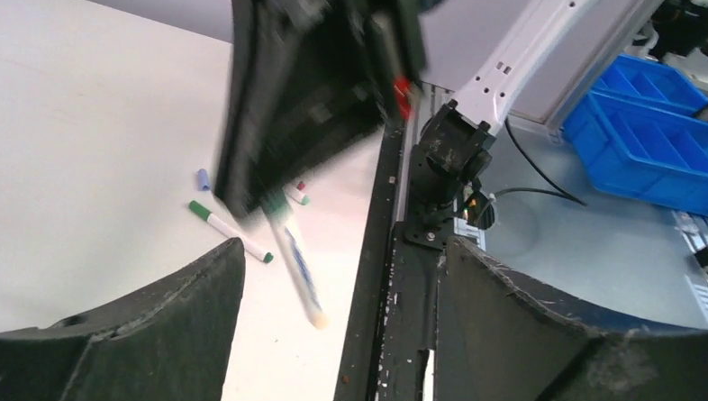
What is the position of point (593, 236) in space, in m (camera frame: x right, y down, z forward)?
(0.382, 0.057, 0.615)

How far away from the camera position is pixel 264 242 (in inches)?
18.21

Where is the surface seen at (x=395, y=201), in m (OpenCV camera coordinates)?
(0.061, 0.001, 0.564)

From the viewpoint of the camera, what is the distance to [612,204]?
2.249 ft

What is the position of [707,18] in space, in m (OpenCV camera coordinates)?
(0.937, -0.483, 1.025)

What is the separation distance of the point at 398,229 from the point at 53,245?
0.40 meters

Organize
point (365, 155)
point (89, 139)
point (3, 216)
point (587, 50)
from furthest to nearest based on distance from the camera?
1. point (587, 50)
2. point (365, 155)
3. point (89, 139)
4. point (3, 216)

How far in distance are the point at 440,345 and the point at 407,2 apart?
1.235 ft

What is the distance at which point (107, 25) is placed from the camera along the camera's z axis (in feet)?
2.19

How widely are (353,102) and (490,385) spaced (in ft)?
0.41

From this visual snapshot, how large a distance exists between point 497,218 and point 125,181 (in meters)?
0.52

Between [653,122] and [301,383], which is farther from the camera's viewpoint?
[653,122]

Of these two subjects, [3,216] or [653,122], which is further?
[653,122]

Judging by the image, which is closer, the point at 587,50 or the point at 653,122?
the point at 587,50

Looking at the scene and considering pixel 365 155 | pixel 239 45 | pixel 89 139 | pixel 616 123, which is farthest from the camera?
pixel 616 123

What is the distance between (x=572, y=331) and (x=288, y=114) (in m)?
0.13

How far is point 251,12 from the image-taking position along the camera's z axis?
153 mm

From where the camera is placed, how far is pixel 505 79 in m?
0.44

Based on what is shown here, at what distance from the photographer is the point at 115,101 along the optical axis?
55.5 cm

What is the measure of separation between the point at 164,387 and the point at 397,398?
352mm

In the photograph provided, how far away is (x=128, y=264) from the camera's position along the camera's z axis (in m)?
0.41

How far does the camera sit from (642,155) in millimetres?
711

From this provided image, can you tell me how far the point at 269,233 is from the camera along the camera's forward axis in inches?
18.61
